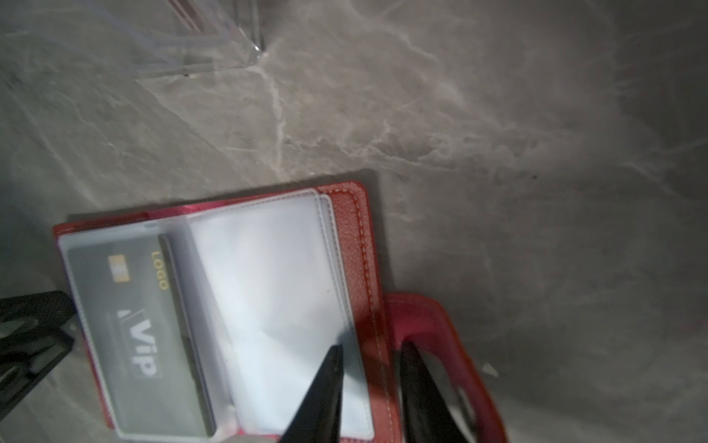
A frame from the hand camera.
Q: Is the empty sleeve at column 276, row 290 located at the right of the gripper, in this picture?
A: No
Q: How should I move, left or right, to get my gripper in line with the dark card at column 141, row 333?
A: Should be left.
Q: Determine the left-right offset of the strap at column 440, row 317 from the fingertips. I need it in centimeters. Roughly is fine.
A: I'd say 3 cm right.
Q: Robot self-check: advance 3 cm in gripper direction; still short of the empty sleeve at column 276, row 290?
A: No
